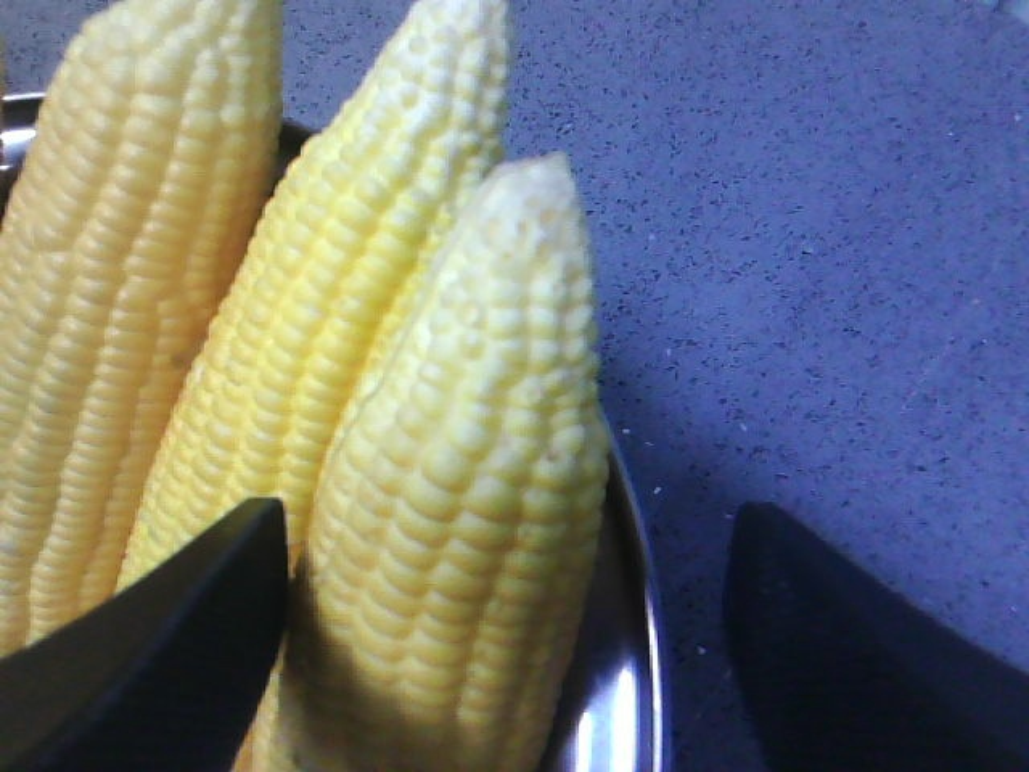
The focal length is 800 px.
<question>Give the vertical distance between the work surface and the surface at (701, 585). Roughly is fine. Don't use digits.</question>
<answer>Zero inches</answer>
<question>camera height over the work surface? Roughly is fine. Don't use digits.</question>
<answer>Eleven inches</answer>
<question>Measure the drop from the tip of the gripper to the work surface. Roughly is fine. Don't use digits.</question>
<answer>Six inches</answer>
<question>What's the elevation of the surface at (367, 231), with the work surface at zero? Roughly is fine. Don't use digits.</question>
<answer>Seven inches</answer>
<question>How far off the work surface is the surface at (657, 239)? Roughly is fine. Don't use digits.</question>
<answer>Zero inches</answer>
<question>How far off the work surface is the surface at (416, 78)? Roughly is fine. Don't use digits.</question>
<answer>Seven inches</answer>
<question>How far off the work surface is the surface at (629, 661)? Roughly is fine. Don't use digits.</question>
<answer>Five inches</answer>
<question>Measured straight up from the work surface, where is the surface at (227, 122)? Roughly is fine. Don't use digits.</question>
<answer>Seven inches</answer>
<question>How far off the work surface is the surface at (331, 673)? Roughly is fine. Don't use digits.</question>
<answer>Six inches</answer>
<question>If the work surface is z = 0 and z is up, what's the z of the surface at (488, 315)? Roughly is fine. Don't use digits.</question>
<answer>Eight inches</answer>
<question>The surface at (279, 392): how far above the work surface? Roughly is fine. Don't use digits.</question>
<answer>Six inches</answer>
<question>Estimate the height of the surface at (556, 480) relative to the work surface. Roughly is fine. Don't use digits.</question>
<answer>Seven inches</answer>
